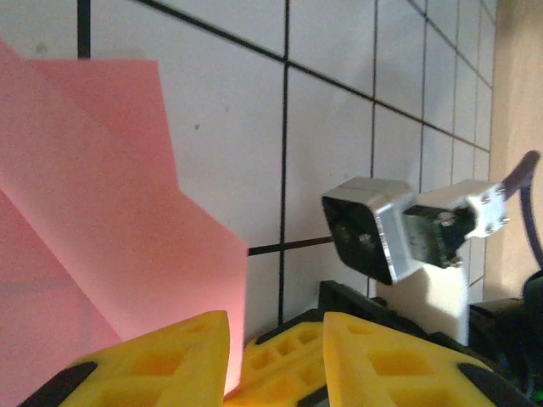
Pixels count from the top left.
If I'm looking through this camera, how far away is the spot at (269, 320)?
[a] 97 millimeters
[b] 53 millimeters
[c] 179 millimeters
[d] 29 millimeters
c
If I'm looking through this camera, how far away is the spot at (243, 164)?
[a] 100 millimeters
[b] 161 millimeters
b
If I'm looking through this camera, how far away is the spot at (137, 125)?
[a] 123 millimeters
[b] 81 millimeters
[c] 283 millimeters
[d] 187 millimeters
a
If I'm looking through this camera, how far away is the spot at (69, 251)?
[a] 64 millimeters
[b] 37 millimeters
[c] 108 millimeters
c
